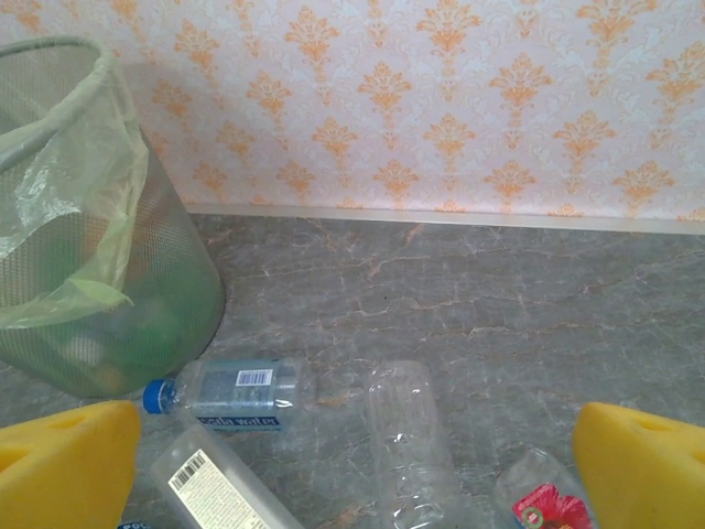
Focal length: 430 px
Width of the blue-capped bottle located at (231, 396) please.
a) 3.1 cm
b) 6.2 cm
b
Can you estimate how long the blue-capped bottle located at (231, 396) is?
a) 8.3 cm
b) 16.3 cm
b
